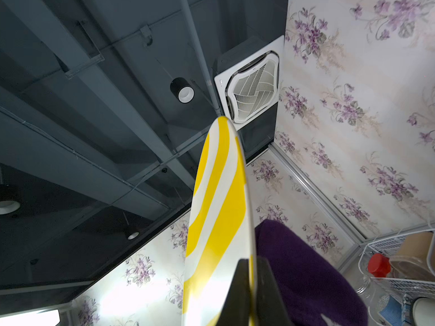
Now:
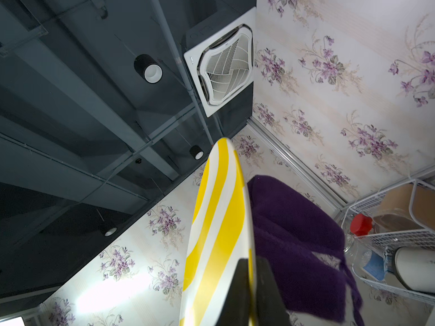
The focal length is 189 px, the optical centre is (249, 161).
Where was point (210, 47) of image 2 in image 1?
[238, 71]
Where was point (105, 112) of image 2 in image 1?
[141, 125]
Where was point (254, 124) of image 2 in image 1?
[275, 150]
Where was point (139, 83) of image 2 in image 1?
[173, 101]
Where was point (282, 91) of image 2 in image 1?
[303, 124]
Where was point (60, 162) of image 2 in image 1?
[99, 168]
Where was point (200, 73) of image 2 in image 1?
[227, 94]
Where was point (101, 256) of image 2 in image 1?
[127, 263]
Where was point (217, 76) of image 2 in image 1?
[243, 97]
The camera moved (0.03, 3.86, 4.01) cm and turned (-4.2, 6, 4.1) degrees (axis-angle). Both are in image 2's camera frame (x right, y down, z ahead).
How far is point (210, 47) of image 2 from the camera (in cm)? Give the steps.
In image 1: (238, 71)
Lens distortion: small, but non-square pixels can throw off triangulation
Estimated depth ≈ 190.2 cm
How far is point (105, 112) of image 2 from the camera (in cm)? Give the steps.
In image 1: (141, 125)
Lens distortion: small
Corrected for the turn = (141, 125) rotated by (4.2, -6, -4.1) degrees = (108, 117)
Parallax in y = 117 − 112 = 5 px, too small to triangulate
Estimated depth ≈ 185.3 cm
